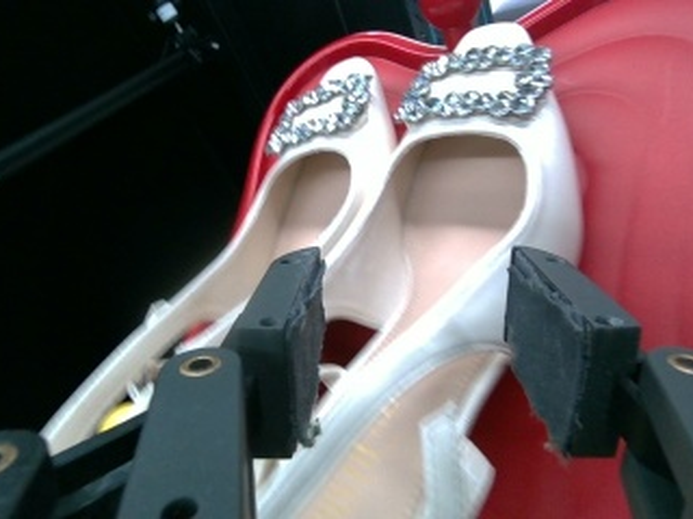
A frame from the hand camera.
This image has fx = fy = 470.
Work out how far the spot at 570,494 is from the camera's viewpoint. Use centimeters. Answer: 15.2 centimeters.
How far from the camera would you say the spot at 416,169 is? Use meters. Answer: 0.193 meters.
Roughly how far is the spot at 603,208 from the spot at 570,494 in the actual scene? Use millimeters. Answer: 103 millimeters.
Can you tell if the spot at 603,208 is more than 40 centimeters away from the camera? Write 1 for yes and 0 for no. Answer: 0
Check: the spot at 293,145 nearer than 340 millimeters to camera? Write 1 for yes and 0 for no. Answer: 1
